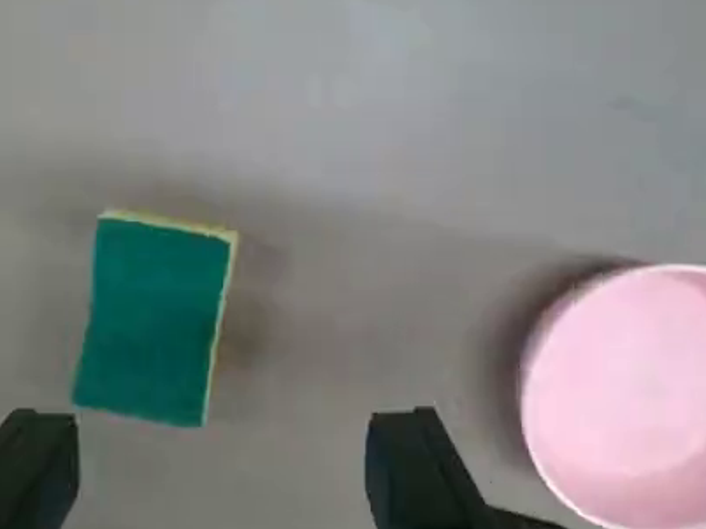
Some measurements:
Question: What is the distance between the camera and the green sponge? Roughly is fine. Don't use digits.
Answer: thirteen inches

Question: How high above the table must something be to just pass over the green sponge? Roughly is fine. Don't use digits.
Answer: one inch

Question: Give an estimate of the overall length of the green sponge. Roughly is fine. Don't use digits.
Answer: four inches

